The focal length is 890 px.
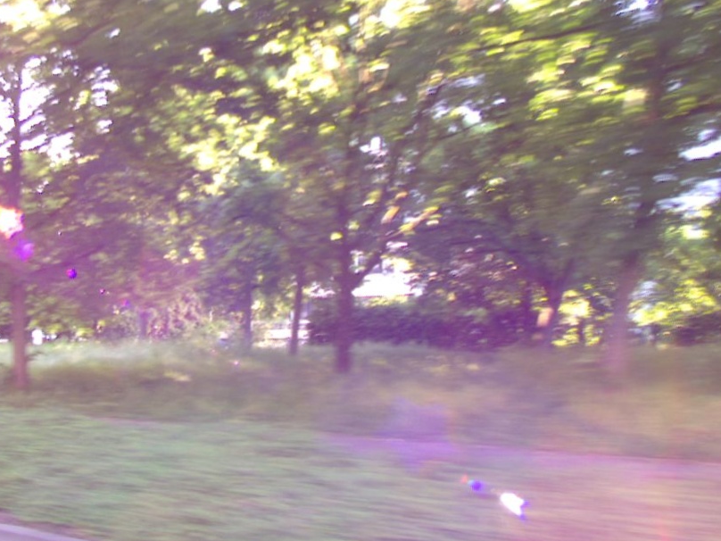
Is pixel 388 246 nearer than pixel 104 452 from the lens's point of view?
No

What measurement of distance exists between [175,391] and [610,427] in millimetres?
7812

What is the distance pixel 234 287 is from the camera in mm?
23323

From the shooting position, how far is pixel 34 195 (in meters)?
18.7

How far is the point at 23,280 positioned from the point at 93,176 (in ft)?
8.35

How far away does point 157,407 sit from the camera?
14.2 m

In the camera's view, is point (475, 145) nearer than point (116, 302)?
No

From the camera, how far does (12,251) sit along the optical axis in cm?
1719

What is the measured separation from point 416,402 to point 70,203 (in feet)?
27.2

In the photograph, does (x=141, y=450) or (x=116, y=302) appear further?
(x=116, y=302)

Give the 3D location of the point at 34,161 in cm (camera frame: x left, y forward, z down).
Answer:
(724, 1907, -243)

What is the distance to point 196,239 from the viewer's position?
75.8 ft

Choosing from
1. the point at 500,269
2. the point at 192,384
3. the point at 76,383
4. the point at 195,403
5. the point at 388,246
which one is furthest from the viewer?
the point at 500,269

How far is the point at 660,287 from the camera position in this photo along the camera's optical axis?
34.5 meters

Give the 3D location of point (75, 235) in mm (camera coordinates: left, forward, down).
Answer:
(5602, 16973, -713)

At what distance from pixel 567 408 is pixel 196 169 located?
14.3 metres

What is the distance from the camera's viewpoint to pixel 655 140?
11566 mm

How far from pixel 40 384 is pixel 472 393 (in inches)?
394

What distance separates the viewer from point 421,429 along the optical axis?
11.4 metres

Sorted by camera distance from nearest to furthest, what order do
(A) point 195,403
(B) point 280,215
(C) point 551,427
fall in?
1. (C) point 551,427
2. (A) point 195,403
3. (B) point 280,215

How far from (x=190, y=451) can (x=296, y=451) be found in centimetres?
89

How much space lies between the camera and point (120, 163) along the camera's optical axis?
16704mm

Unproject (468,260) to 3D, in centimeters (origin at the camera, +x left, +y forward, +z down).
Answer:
(-286, 2597, -26)
